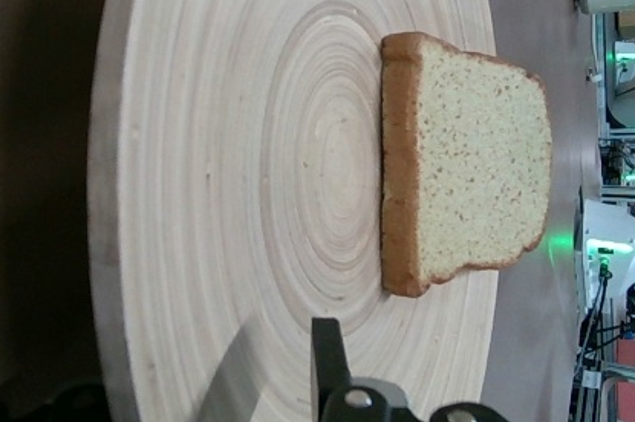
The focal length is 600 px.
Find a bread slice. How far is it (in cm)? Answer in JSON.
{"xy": [465, 115], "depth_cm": 28.4}
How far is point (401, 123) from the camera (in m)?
0.259
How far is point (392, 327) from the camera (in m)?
0.265
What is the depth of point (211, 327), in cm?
14.6
